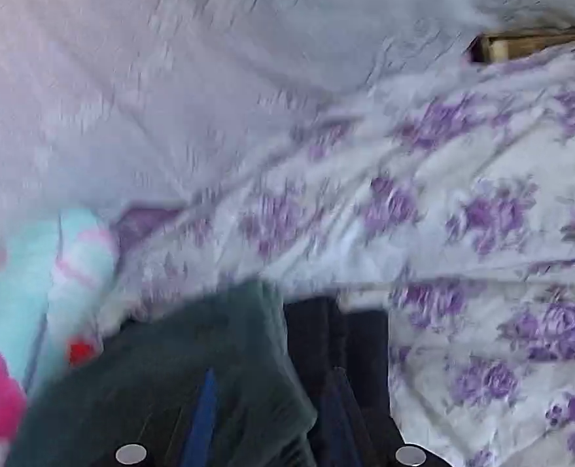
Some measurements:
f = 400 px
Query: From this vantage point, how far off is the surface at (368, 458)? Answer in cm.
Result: The depth is 7.3 cm.
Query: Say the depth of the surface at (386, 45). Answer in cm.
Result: It's 28.3 cm away.
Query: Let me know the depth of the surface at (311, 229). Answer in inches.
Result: Looks like 12.1 in.
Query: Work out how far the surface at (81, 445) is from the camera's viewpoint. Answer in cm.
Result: Somewhere near 18.5 cm.
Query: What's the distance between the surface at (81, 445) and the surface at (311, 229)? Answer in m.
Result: ~0.220 m
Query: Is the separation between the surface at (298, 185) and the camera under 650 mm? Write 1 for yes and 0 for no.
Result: 1
